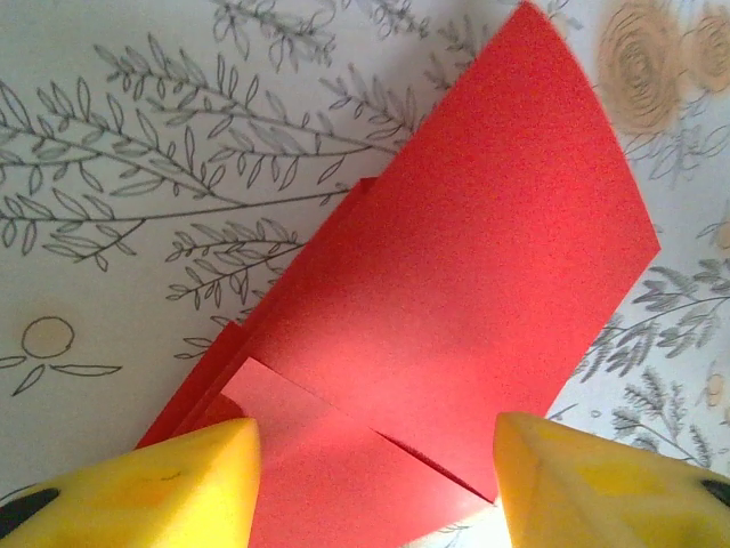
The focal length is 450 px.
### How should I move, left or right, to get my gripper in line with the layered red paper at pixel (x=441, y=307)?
Right

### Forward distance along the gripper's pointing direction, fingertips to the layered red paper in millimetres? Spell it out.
Twenty-eight millimetres

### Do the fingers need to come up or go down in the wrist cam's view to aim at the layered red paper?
Up

